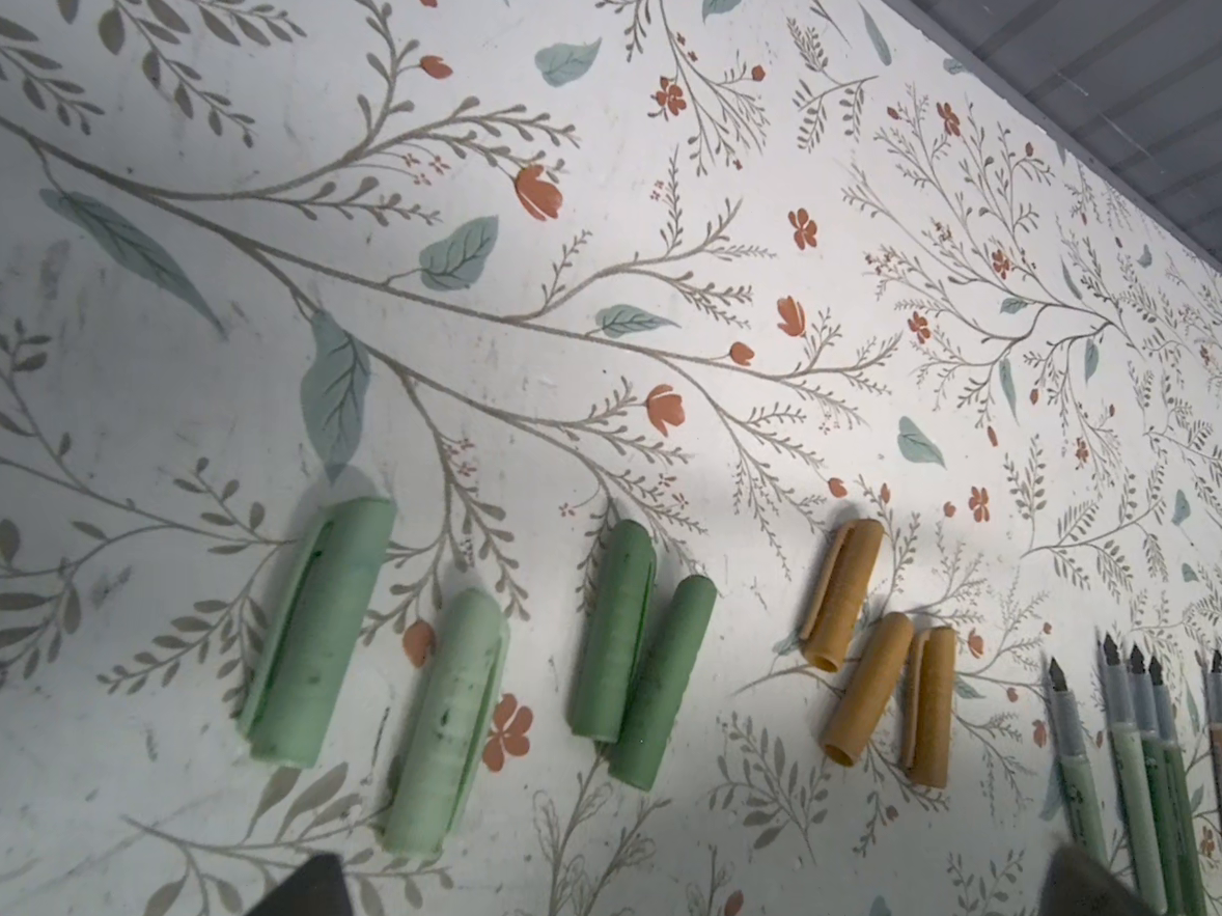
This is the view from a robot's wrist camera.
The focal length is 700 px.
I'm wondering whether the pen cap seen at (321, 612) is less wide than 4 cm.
Yes
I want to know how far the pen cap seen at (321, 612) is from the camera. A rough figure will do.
Roughly 0.15 m.
